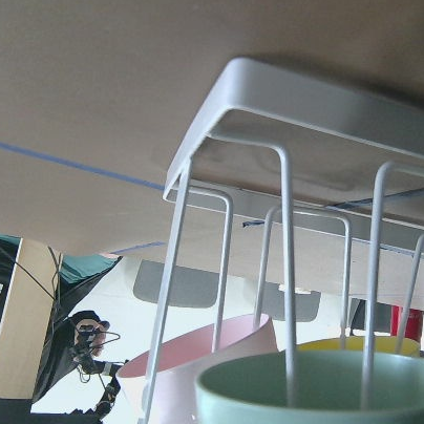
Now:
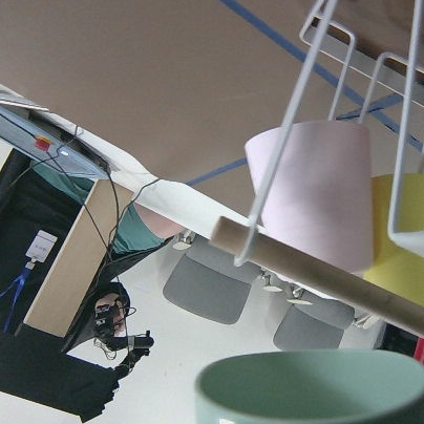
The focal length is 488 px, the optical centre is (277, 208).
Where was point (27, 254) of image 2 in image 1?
out of view
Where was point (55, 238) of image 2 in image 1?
[0, 286]
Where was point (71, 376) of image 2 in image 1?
out of view
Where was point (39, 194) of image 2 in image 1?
out of view
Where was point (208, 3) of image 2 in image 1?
[40, 164]
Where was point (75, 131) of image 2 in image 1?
out of view
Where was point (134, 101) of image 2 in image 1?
[11, 216]
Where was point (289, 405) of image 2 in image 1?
out of view
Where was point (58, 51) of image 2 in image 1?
out of view
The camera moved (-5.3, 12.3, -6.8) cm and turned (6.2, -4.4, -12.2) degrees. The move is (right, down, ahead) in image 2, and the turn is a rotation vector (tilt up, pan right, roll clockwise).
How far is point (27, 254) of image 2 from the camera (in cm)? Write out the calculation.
In image 1: out of view, so can't triangulate
Depth by eye ~ 147.2 cm
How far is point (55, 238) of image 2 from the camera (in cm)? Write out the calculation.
In image 1: (0, 286)
Lens distortion: small
Corrected for the turn = (0, 286) rotated by (-6.2, 4.4, 12.2) degrees = (28, 281)
Parallax in y = 281 - 238 = 43 px
Pixels from centre = 281 - 208 = 73 px
Depth = (focal length * move down - pixels from centre * move ahead) / parallax = (488 * 12.3 - 73 * (-6.8)) / 43 = (6002.4 - (-496.4)) / 43 = 6498.8 / 43 = 151.1 cm
